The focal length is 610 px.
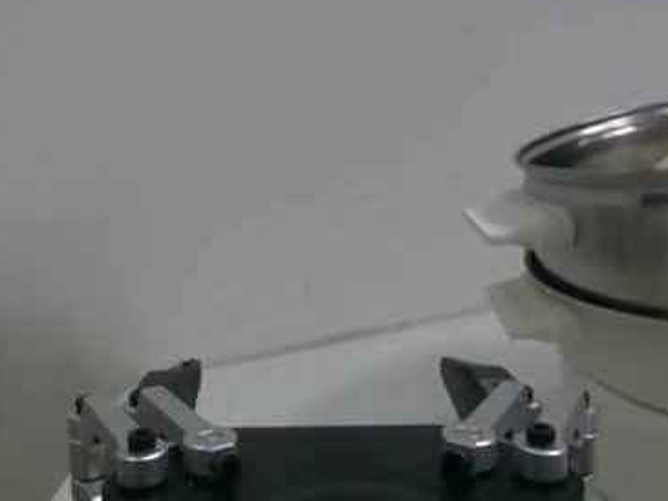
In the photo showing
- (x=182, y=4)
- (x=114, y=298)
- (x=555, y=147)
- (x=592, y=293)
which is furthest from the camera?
(x=114, y=298)

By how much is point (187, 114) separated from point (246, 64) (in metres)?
0.086

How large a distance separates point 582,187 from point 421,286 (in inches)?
16.85

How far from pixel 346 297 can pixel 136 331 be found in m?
0.260

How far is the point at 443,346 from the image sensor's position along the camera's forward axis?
0.662 meters

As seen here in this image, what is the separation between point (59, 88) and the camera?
0.651 metres

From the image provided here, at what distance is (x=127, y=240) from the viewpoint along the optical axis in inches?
27.38

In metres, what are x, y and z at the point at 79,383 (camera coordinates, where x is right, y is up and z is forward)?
(-0.319, -0.166, 0.736)

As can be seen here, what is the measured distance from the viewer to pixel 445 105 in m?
0.675

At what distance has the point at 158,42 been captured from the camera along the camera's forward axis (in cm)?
64.5

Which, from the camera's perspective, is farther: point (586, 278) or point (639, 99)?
point (639, 99)

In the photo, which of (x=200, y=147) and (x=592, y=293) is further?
(x=200, y=147)

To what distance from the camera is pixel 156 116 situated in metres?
0.663

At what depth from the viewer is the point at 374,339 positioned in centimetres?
71.7

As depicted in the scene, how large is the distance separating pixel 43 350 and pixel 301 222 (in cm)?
35.8

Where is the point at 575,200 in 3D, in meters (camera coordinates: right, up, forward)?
(0.120, 0.025, 0.311)

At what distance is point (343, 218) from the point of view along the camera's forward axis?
2.303ft

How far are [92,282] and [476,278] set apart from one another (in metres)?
0.457

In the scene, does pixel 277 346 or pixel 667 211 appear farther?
pixel 277 346

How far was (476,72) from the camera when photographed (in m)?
0.668

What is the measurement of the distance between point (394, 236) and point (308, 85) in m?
0.199

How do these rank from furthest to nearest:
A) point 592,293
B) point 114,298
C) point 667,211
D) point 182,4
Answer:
point 114,298, point 182,4, point 592,293, point 667,211

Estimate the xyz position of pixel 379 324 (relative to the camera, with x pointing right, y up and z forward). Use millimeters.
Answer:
(53, -89, 736)
